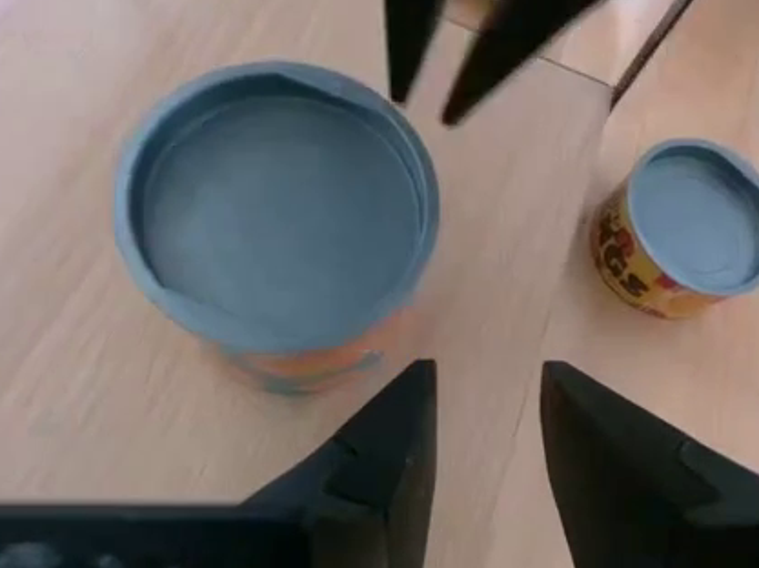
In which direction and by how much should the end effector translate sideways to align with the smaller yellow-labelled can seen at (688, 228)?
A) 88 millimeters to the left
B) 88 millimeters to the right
B
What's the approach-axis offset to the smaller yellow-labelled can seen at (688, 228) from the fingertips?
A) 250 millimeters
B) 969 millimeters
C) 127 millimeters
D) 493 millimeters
C
